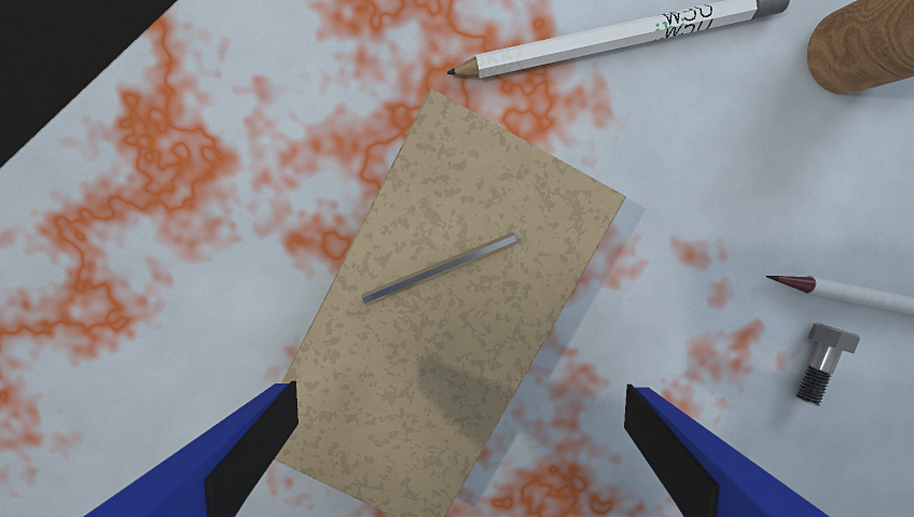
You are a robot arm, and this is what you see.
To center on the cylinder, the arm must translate right.
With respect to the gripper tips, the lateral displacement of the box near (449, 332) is 0.4 cm to the left.
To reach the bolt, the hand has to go right.
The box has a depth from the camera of 17.3 cm.
